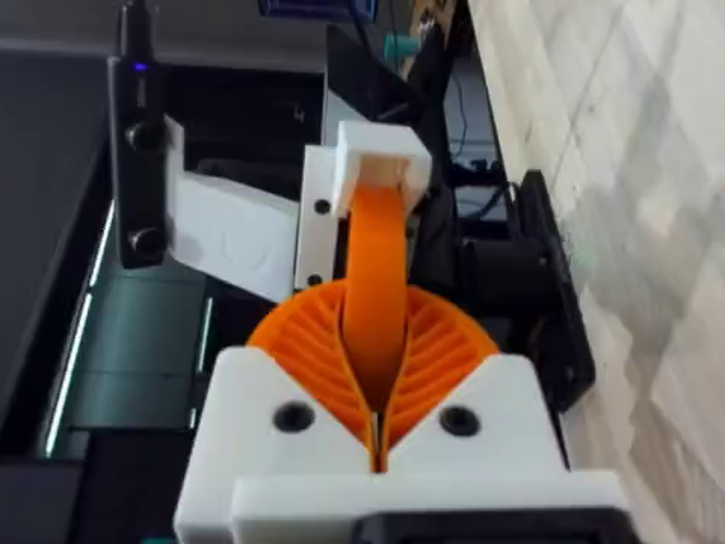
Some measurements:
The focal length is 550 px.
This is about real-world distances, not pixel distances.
[request] How far is the spot at (556,198) away from the spot at (127,399)?
[reply] Around 10.8 feet.
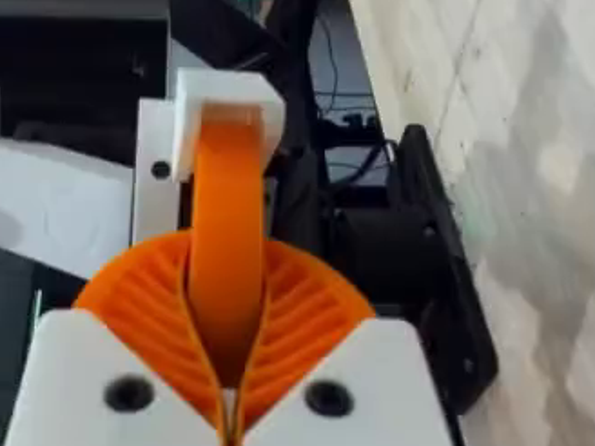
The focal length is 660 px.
[request] How far is the spot at (347,75) away from the spot at (565,345)?
[reply] Around 6.3 feet.
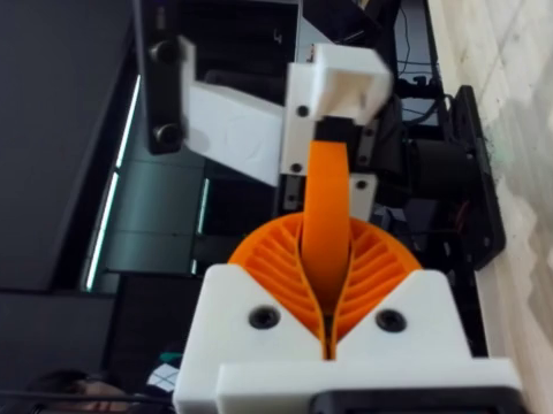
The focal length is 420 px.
[request] How far is the spot at (493,296) away from the spot at (214,84)?
[reply] Around 1.0 feet.
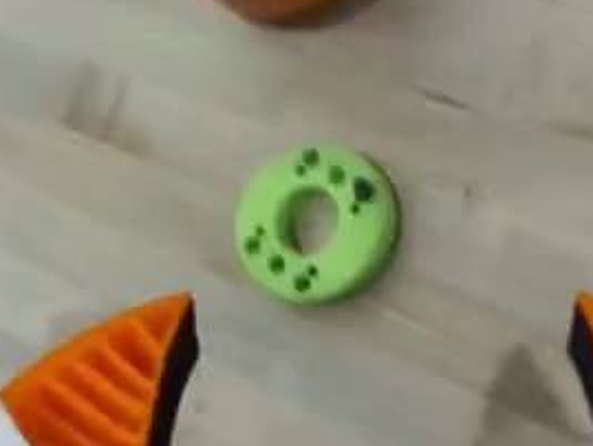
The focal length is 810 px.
[request] How far is the spot at (309,336) away from the spot at (188,166)?
[reply] Around 0.4 feet.
